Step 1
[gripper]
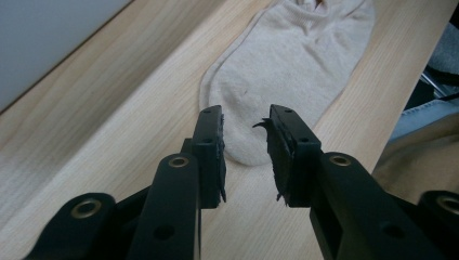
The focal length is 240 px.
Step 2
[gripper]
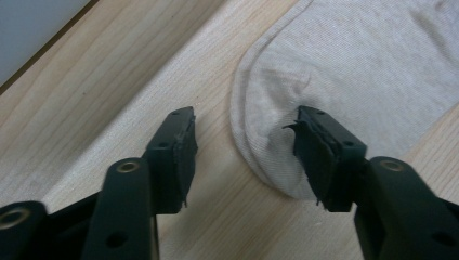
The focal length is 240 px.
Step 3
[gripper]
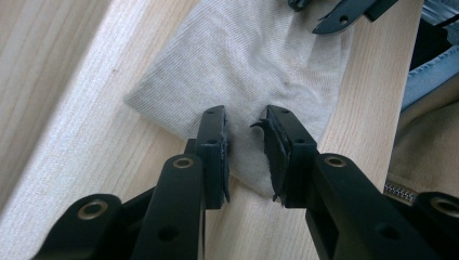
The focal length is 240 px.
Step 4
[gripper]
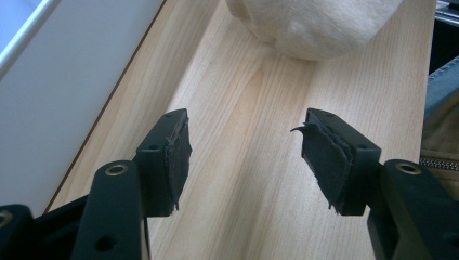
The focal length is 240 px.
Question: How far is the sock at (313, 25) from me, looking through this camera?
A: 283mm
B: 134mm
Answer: B

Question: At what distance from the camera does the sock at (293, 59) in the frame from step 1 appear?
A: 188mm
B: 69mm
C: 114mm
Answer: A

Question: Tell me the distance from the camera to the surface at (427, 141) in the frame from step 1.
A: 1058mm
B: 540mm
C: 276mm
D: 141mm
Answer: C

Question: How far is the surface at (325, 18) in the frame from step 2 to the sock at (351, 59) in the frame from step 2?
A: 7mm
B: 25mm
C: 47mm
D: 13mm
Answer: B

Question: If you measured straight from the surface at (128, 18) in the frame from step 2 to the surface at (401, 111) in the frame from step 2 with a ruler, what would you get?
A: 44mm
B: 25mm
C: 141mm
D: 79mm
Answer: C

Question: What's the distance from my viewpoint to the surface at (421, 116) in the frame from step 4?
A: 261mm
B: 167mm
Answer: B

